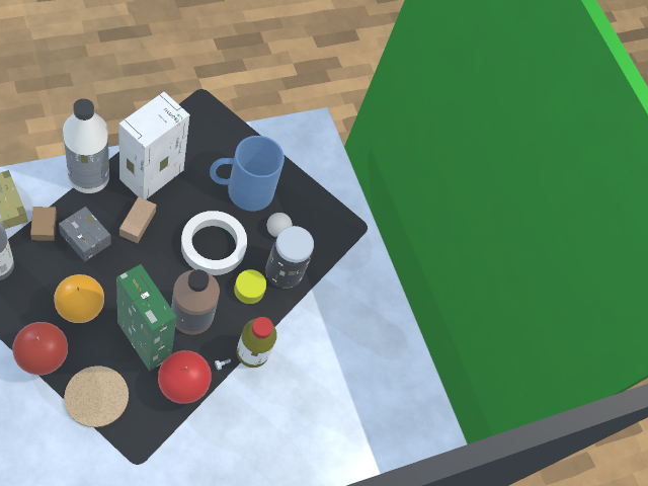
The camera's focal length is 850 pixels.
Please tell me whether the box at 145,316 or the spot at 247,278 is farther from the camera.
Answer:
The spot at 247,278 lies farther out.
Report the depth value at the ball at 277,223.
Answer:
Approximately 4.7 ft.
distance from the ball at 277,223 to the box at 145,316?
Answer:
Close to 1.1 ft.
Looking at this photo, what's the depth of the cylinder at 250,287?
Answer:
4.5 ft from the camera.
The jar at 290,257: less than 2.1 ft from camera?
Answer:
no
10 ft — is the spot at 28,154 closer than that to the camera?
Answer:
yes
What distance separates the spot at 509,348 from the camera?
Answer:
Approximately 4.4 ft.
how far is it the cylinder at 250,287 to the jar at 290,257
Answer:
Around 0.3 ft, point to point.
